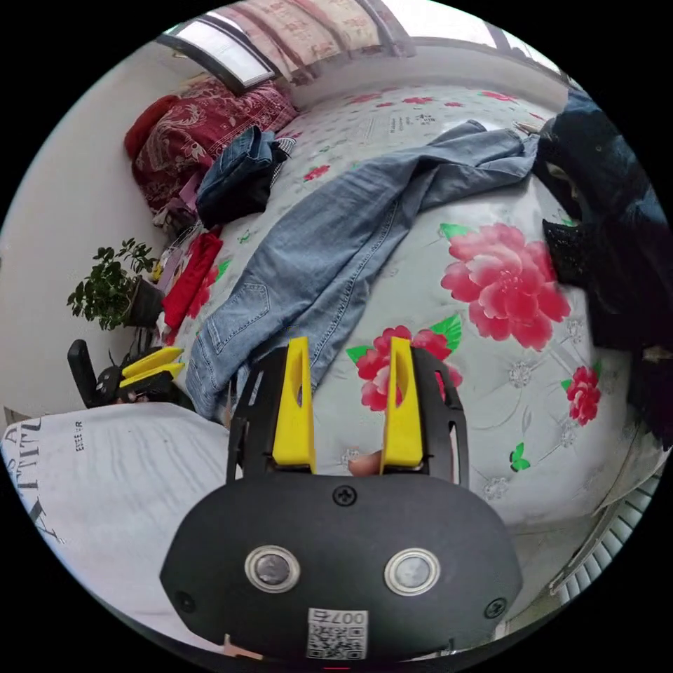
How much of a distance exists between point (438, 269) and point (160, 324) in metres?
0.963

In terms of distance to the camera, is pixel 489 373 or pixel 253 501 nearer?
pixel 253 501

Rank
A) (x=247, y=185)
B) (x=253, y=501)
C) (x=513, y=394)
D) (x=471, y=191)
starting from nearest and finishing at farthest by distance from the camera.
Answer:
(x=253, y=501) < (x=513, y=394) < (x=471, y=191) < (x=247, y=185)

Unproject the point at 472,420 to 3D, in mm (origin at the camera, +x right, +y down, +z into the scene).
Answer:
(173, 95, 212)

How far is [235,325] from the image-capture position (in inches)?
14.27

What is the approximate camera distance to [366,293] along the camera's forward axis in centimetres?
30.7

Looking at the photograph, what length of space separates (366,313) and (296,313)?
0.392 ft

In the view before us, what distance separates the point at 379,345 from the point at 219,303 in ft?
1.531

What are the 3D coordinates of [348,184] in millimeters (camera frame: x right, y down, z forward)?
(18, -319, 315)

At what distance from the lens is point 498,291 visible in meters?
0.226

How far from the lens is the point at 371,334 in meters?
0.296

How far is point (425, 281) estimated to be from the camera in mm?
276

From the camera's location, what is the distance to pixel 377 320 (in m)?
0.297

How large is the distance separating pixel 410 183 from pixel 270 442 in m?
0.434

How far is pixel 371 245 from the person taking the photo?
320mm

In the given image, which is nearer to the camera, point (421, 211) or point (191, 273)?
point (421, 211)

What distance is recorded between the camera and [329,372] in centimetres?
31.0

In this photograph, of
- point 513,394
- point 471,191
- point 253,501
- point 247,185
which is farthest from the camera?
point 247,185

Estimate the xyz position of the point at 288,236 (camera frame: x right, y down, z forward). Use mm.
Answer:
(-104, -228, 367)

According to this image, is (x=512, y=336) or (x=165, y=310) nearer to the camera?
(x=512, y=336)

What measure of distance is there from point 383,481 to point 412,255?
1.076 ft

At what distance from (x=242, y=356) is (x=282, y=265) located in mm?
187

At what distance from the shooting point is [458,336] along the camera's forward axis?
9.52 inches
